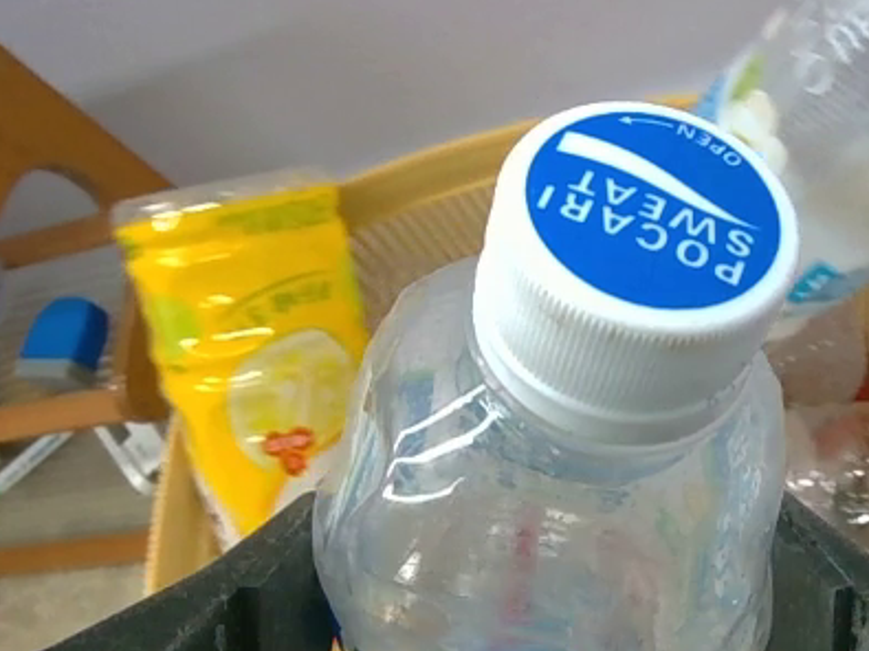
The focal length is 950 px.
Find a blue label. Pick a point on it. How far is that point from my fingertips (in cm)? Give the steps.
Where the fingertips would meet: at (546, 512), depth: about 15.0 cm
Blue label: at (652, 205), depth: about 9.1 cm
Forward = object depth - fingertip depth = 9.1 - 15.0 = -5.9 cm
Right of the fingertips: about 1.1 cm
Down from the fingertips: about -3.6 cm
Straight-line distance = sqrt(forward^2 + right^2 + down^2) = sqrt((-5.9)^2 + 1.1^2 + (-3.6)^2) = 7.0 cm
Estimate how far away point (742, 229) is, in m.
0.092
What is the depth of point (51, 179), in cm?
62.3
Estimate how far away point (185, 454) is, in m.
0.318
